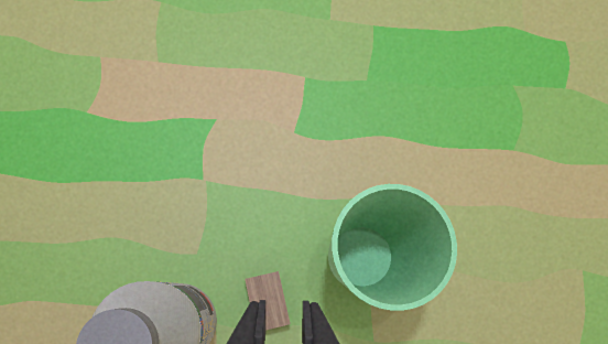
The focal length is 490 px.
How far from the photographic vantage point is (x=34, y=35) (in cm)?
37.6

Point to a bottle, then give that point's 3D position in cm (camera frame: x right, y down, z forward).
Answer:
(138, 339), at (-6.6, 6.7, 18.8)

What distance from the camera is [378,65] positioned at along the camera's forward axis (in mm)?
395

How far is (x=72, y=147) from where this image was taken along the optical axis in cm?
35.8

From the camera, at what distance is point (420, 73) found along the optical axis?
0.397 metres

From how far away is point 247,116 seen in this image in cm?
37.6

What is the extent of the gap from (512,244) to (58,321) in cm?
33.6

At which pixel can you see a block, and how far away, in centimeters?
(273,297), 33.2 centimeters

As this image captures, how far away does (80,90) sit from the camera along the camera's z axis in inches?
14.53

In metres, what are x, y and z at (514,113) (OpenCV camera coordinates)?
(0.166, -0.046, 0.396)

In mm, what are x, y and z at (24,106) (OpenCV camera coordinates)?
(-210, -49, 363)

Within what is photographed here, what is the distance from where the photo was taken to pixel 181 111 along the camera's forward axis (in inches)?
14.65

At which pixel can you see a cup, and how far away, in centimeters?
[393, 247], 35.0 centimeters

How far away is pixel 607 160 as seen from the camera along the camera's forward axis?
393mm
